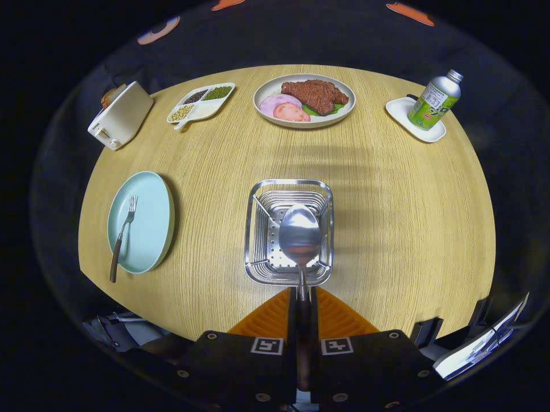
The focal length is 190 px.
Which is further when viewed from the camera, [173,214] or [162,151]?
[162,151]

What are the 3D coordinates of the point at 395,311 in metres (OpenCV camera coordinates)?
(0.176, 0.186, 0.197)

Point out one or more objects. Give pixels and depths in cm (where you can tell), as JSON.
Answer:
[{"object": "metal spoon", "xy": [300, 236]}, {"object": "pale blue plate", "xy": [154, 221], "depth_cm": 30.5}, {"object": "fork", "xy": [122, 234]}, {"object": "small white tray", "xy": [401, 111], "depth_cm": 29.1}, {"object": "white toaster", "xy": [120, 115]}, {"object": "bottle", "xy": [436, 100], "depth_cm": 18.0}]

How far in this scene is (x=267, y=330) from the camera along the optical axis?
0.079 metres

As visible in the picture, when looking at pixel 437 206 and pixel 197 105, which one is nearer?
pixel 437 206

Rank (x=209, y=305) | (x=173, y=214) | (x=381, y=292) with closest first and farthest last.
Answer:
(x=381, y=292) < (x=209, y=305) < (x=173, y=214)

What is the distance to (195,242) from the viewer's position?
0.289 meters

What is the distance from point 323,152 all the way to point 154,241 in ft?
1.153

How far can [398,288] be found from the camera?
0.208m

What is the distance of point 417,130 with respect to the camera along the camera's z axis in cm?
27.4

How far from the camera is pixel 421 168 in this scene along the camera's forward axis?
252 mm

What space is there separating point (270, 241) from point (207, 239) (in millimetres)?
110

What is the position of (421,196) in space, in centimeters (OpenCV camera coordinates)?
(23.7, -2.1, 23.9)

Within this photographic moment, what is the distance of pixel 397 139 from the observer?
0.908 ft

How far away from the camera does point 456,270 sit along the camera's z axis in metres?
0.186

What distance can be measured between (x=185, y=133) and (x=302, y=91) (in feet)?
0.902

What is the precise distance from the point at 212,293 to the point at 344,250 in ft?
0.718

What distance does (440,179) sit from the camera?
0.782 feet
